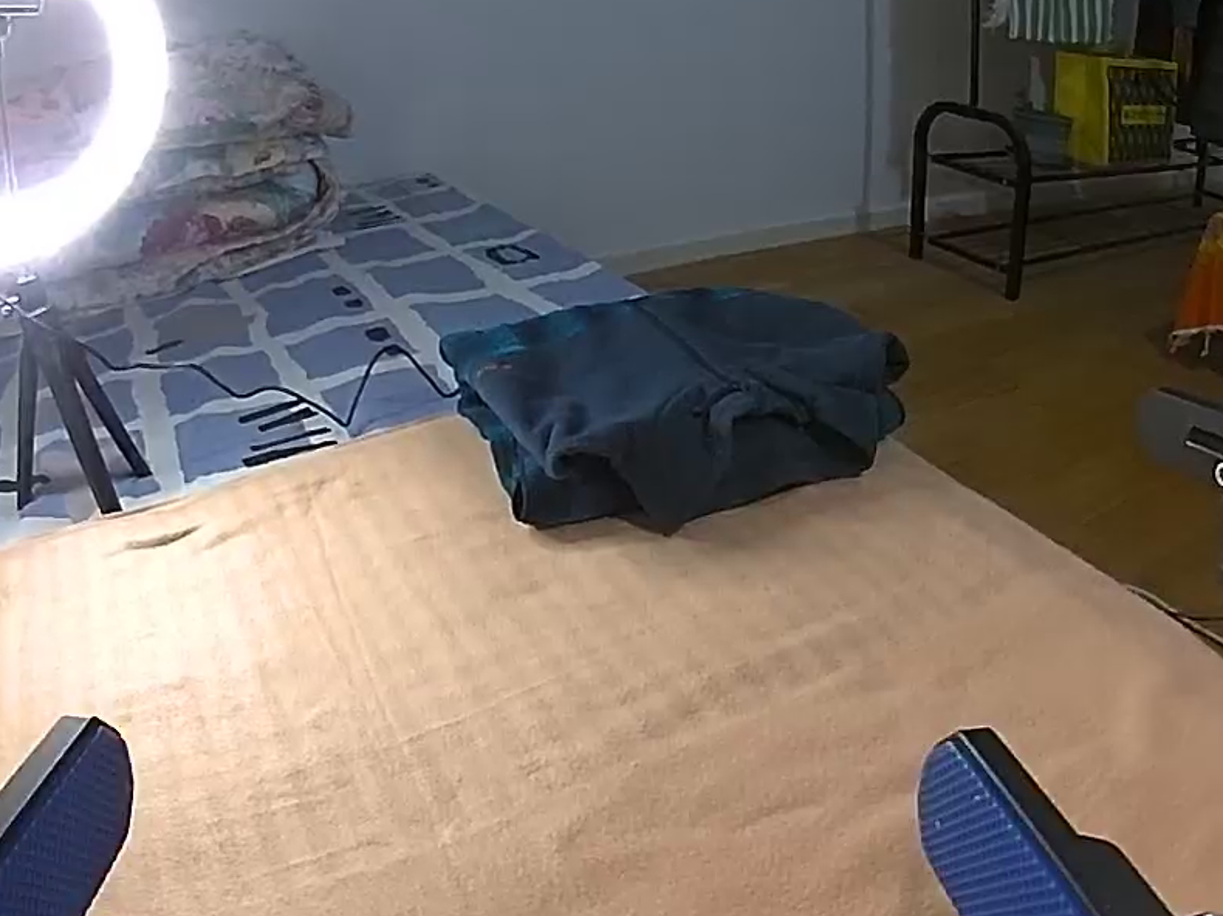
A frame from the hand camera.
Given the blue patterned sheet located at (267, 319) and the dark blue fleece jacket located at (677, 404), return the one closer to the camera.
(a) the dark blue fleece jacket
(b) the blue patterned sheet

a

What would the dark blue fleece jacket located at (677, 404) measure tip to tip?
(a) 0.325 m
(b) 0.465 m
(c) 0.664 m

a

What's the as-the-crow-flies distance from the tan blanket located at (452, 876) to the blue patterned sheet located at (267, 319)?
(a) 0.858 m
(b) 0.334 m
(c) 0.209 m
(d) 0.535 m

a

